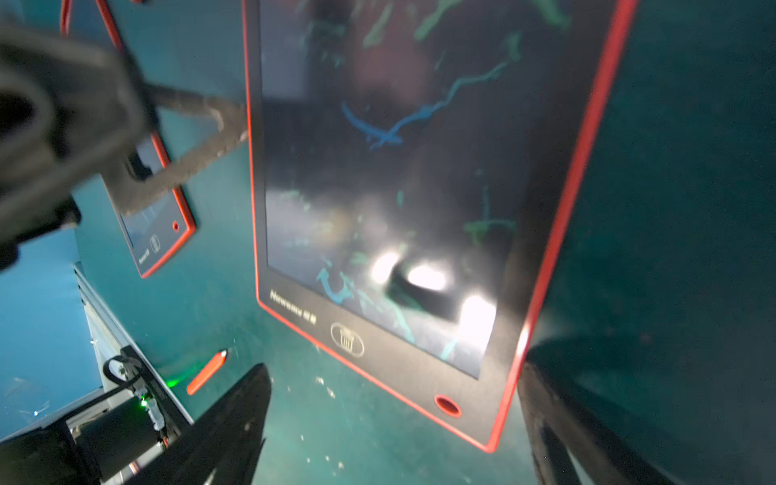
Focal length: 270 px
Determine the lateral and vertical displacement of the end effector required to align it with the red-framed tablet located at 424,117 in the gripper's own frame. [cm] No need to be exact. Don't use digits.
one centimetre to the right / eight centimetres up

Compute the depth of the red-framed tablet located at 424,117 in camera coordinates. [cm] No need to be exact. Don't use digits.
nine centimetres

